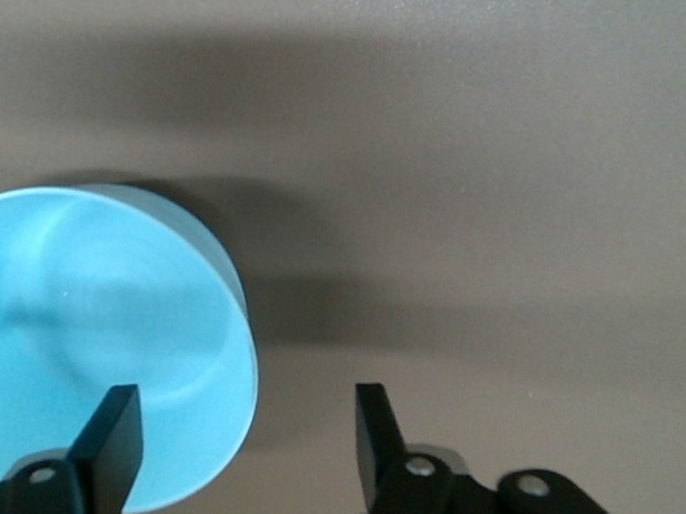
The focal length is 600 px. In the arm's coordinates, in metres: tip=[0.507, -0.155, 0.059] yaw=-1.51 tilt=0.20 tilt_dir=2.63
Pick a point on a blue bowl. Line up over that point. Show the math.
Blue bowl: pixel (51, 296)
Spot straight below the gripper: (277, 300)
Gap right in the picture ≈ -0.089 m
Gap up in the picture ≈ 0.000 m
Picture right, in the arm's axes = (cos(yaw), sin(yaw)) = (cos(-1.51), sin(-1.51)) = (0.061, -0.998)
Picture up, in the arm's axes = (-sin(yaw), cos(yaw)) = (0.998, 0.061)
Move = gap right × picture right + gap up × picture up = -0.089 × (0.061, -0.998) + 0.000 × (0.998, 0.061) = (-0.005, 0.089) m
New position = tip + move = (0.507, -0.155) + (-0.005, 0.089) = (0.502, -0.066) m
Distance to move = √((-0.005)² + 0.089²) = 0.089 m
Lined up before moving (within 0.02 m)? 0.089 ≥ 0.02, so no
